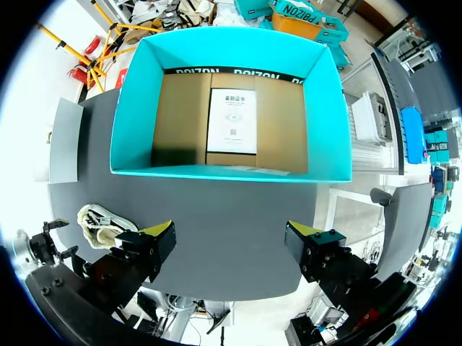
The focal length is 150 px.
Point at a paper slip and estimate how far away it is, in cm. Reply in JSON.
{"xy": [232, 121], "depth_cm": 34.6}
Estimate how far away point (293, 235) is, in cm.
9.2
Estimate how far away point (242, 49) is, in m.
0.25
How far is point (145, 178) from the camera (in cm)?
34.7
